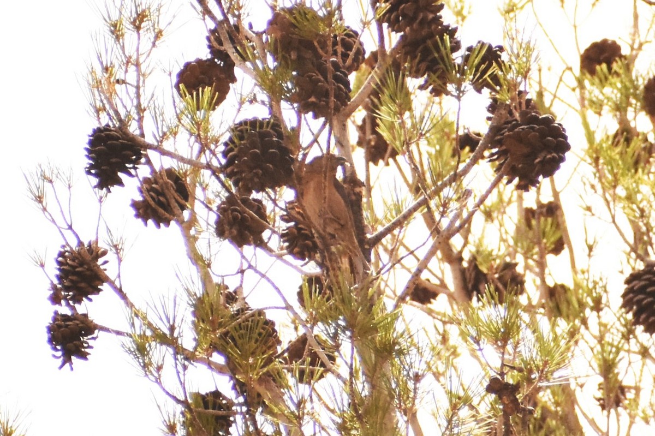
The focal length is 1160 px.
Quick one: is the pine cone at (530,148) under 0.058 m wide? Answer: Nope
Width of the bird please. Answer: Approximately 0.05 m
